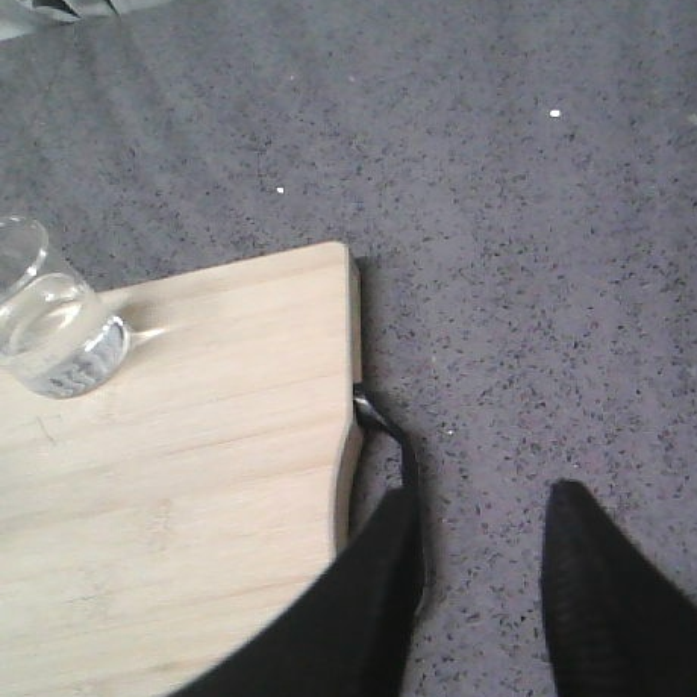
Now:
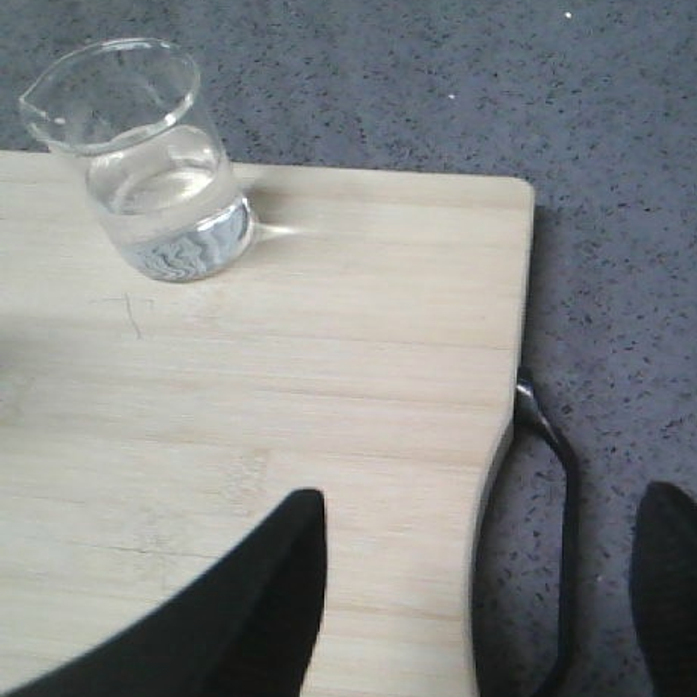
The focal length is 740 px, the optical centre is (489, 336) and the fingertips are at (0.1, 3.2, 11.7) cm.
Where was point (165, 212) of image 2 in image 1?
[47, 343]
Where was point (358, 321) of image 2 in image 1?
[223, 385]
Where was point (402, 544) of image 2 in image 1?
[279, 536]
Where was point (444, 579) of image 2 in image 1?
[315, 550]
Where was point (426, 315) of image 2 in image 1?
[275, 365]
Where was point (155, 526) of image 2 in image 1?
[92, 578]
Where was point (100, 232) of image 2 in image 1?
[6, 376]
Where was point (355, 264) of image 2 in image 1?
[215, 342]
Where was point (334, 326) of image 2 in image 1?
[205, 394]
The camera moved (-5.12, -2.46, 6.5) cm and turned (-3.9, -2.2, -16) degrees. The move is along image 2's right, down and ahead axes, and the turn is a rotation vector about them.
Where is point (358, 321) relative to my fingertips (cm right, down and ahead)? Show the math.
Match in image 1: (223, 385)
Lens distortion: small
With the camera's turn undone = (223, 385) rotated by (3.9, 2.2, 16) degrees = (258, 265)
Disparity in x = 258 - 358 = -100 px
Pixels from centre = 258 - 489 = -231 px
Depth = (focal length · move right - pixels from centre · move ahead) / disparity = (740 · (-5.12) - (-231) · 6.5) / (-100) = (-3788.8 - (-1501.5)) / (-100) = -2287.3 / (-100) = 22.9 cm
Right of the camera = (x - centre x) · depth / focal length = (358 - 489) · 22.9 / 740 = -4.1 cm
Down from the camera = (y - centre y) · depth / focal length = (321 - 336) · 22.9 / 740 = -0.5 cm
From the fingertips = (right, down, depth) - fingertips = (-4.1, -0.5, 22.9) - (0.1, 3.2, 11.7) = (-4.2, -3.7, 11.2) cm
Between the fingers? no
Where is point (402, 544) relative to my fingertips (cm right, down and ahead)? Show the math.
Match in image 1: (279, 536)
Lens distortion: small
With the camera's turn undone = (279, 536) rotated by (3.9, 2.2, 16) degrees = (273, 422)
Disparity in x = 273 - 402 = -129 px
Pixels from centre = 273 - 489 = -216 px
Depth = (focal length · move right - pixels from centre · move ahead) / disparity = (740 · (-5.12) - (-216) · 6.5) / (-129) = (-3788.8 - (-1404)) / (-129) = -2384.8 / (-129) = 18.5 cm
Right of the camera = (x - centre x) · depth / focal length = (402 - 489) · 18.5 / 740 = -2.2 cm
Down from the camera = (y - centre y) · depth / focal length = (544 - 336) · 18.5 / 740 = 5.2 cm
From the fingertips = (right, down, depth) - fingertips = (-2.2, 5.2, 18.5) - (0.1, 3.2, 11.7) = (-2.3, 2.0, 6.8) cm
Between the fingers? no
